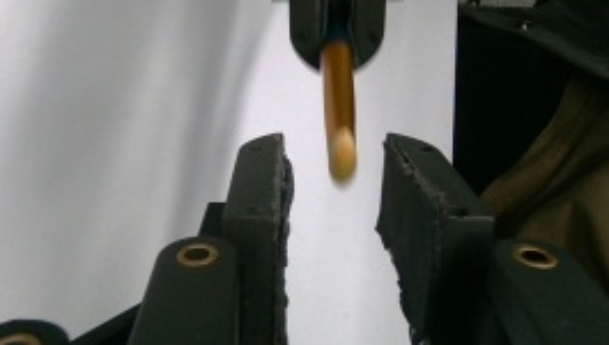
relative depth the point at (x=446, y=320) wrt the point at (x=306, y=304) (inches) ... -5.4
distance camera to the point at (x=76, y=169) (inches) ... 8.6
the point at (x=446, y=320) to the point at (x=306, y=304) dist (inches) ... 5.7
